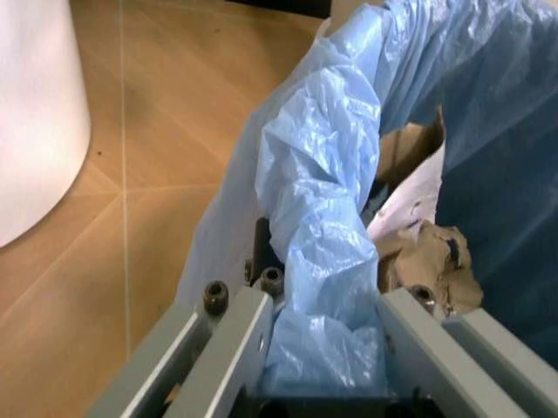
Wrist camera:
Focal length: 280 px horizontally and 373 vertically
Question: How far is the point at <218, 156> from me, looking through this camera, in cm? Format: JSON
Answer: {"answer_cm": 52.2}

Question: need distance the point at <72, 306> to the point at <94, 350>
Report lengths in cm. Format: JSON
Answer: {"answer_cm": 5.3}

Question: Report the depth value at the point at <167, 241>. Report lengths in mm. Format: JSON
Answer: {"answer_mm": 426}

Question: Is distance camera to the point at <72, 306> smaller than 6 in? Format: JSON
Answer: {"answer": false}

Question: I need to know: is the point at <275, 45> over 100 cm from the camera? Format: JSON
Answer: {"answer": false}

